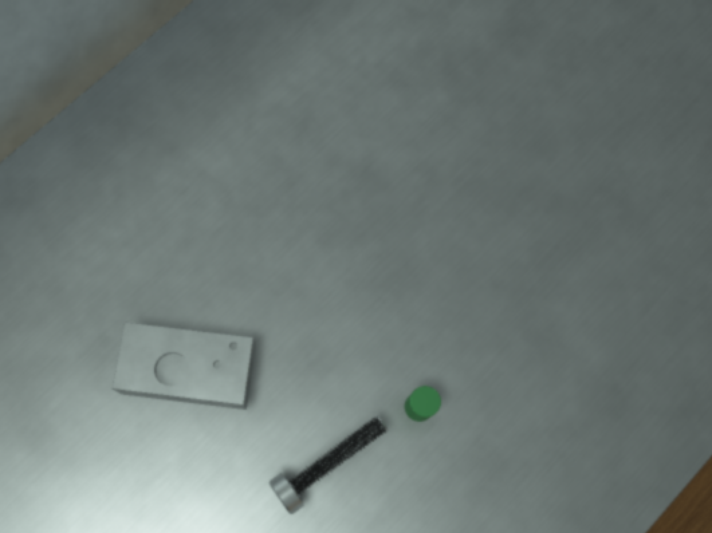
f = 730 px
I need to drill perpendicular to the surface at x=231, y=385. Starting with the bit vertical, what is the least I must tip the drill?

Approx. 0°.

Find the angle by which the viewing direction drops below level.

Approx. 71°.

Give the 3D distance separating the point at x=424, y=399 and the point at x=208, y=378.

Approx. 205mm.

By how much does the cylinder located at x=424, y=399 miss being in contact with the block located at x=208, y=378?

Approx. 155mm.

